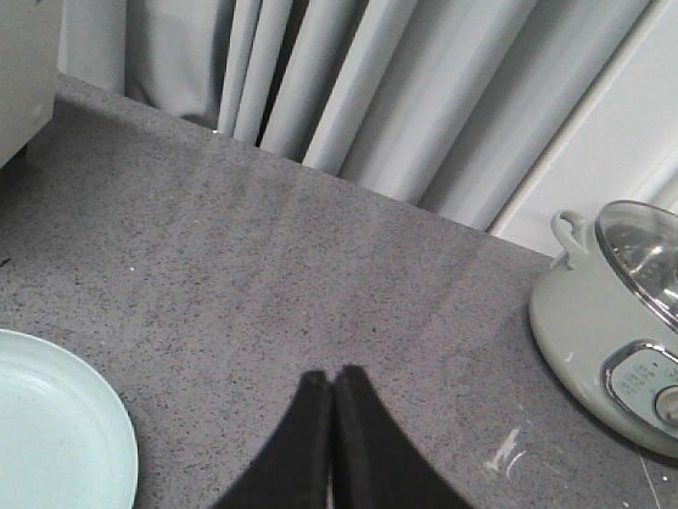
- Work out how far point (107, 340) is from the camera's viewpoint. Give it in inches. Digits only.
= 18
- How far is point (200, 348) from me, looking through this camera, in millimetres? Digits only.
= 475
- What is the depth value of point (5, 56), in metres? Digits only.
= 0.42
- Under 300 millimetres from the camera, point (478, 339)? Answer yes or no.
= No
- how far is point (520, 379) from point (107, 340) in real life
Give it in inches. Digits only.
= 15
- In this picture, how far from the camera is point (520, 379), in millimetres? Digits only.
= 595
